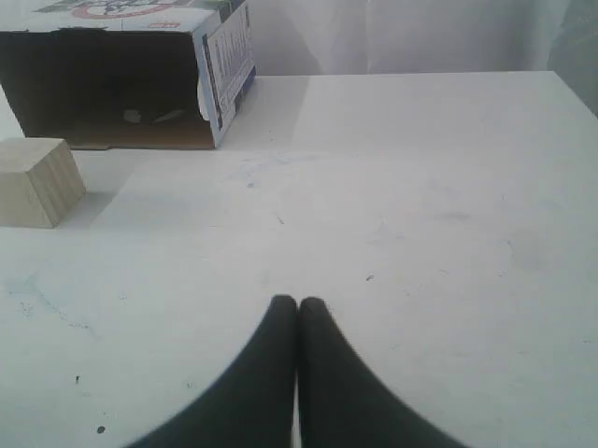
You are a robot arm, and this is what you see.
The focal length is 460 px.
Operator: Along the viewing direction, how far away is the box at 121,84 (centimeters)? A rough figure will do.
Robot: It's roughly 69 cm from the lens.
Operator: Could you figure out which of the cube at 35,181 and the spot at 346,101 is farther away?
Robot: The spot at 346,101 is the more distant one.
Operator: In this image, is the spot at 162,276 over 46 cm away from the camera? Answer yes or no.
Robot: No.
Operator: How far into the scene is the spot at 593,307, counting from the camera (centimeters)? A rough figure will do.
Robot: It's roughly 31 cm from the lens.
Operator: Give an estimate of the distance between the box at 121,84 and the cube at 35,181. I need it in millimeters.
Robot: Around 333 mm.
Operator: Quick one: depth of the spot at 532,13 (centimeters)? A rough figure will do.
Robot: The camera is 69 cm from the spot at 532,13.
